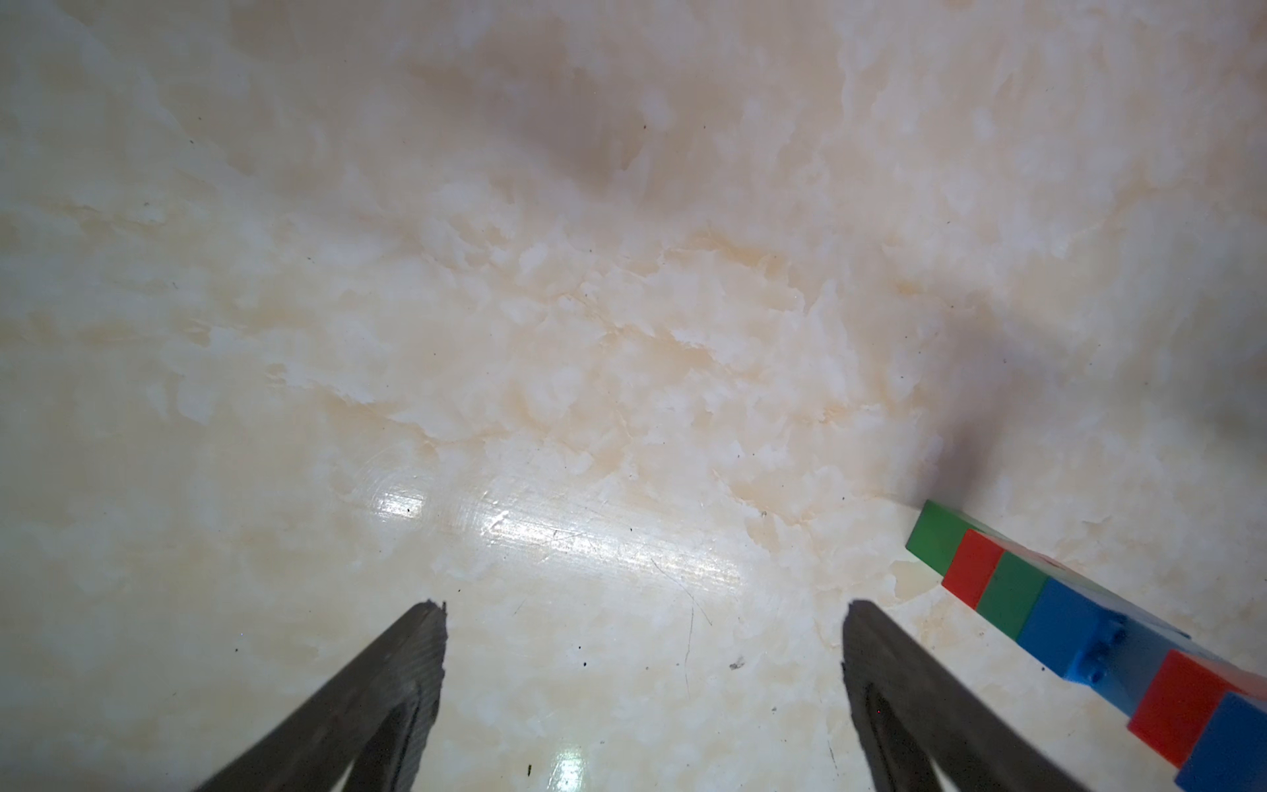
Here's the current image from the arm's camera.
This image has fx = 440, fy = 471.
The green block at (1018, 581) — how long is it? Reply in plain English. Based on the photo, the length of the green block at (1018, 581) is estimated at 1.3 in.
